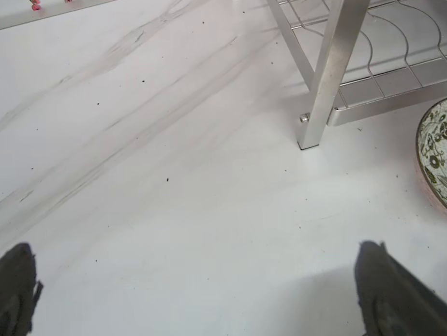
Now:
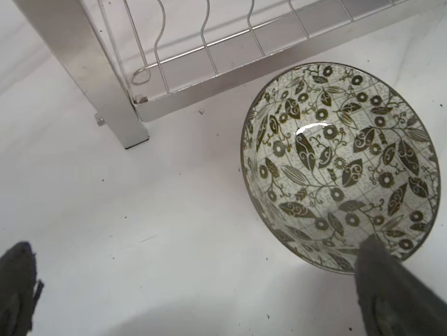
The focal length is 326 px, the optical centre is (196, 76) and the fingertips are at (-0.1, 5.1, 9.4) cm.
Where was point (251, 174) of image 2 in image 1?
[424, 175]
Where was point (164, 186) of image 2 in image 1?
[335, 180]
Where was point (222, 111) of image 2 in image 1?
[375, 130]
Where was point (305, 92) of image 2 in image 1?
out of view
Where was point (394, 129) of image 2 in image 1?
out of view
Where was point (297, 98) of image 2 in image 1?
out of view
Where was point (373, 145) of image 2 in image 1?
out of view
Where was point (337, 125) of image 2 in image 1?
out of view
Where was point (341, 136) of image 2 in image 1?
out of view
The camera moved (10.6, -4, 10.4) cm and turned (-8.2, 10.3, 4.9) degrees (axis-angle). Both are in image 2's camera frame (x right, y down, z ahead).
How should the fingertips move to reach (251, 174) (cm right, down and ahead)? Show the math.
Match in image 1: (424, 175)
Lens distortion: small
With the camera's turn undone = (424, 175) rotated by (8.2, -10.3, -4.9) degrees = (346, 104)
Disparity in x = 346 - 251 = 95 px
Pixels from centre = 346 - 196 = 150 px
Depth = (focal length * move right - pixels from centre * move ahead) / disparity = (326 * 10.6 - 150 * 10.4) / 95 = (3455.6 - 1560) / 95 = 1895.6 / 95 = 20.0 cm
Right of the camera: about 3.4 cm
Down from the camera: about 5.6 cm
Offset = (right, down, depth) - fingertips = (3.4, 5.6, 20.0) - (-0.1, 5.1, 9.4) = (3.5, 0.5, 10.6) cm
Between the fingers? no
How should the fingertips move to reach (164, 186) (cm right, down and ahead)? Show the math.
Match in image 1: (335, 180)
Lens distortion: small
With the camera's turn undone = (335, 180) rotated by (8.2, -10.3, -4.9) degrees = (272, 117)
Disparity in x = 272 - 164 = 108 px
Pixels from centre = 272 - 196 = 76 px
Depth = (focal length * move right - pixels from centre * move ahead) / disparity = (326 * 10.6 - 76 * 10.4) / 108 = (3455.6 - 790.4) / 108 = 2665.2 / 108 = 24.7 cm
Right of the camera: about -2.4 cm
Down from the camera: about 7.8 cm
Offset = (right, down, depth) - fingertips = (-2.4, 7.8, 24.7) - (-0.1, 5.1, 9.4) = (-2.3, 2.7, 15.3) cm
Between the fingers? no
